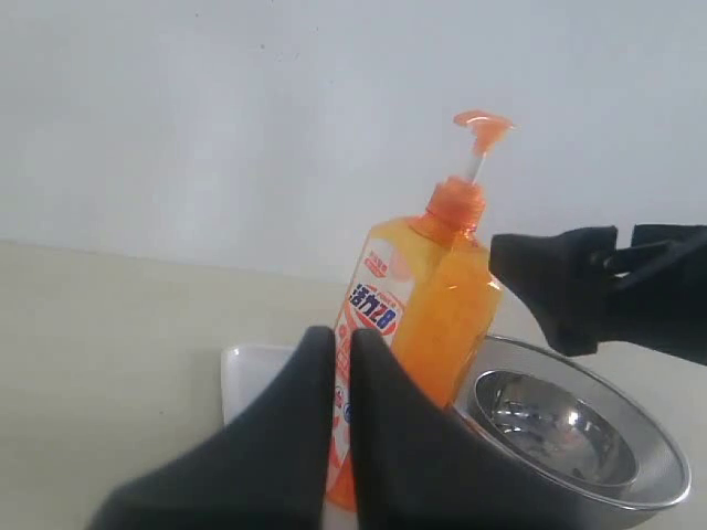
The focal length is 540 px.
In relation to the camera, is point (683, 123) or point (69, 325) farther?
point (683, 123)

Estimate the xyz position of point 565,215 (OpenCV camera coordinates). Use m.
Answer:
(0.324, -0.038, 0.826)

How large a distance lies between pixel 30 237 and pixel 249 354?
0.336m

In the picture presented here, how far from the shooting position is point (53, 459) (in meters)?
0.388

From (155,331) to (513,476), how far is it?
1.821ft

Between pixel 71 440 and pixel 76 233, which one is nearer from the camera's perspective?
pixel 71 440

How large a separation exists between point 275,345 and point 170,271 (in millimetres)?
200

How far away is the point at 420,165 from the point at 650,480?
1.464ft

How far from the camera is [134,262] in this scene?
2.317 ft

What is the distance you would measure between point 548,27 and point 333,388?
715mm

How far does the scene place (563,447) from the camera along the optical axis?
51.1cm

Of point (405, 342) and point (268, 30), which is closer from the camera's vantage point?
point (405, 342)

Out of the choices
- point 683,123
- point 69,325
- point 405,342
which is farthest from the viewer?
point 683,123

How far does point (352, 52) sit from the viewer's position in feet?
2.168

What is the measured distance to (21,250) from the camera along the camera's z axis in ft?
2.189

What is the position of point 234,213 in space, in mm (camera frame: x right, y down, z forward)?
(-154, -36, 720)

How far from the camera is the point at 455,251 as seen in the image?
1.175 feet

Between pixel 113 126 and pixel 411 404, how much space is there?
0.651m

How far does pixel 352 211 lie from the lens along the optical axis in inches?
29.60

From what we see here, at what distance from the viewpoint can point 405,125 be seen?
0.713 m

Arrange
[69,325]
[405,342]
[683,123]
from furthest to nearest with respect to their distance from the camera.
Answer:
[683,123] > [69,325] > [405,342]

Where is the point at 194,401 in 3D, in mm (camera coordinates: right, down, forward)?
(-137, 141, 481)

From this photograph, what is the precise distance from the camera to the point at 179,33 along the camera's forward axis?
0.617m
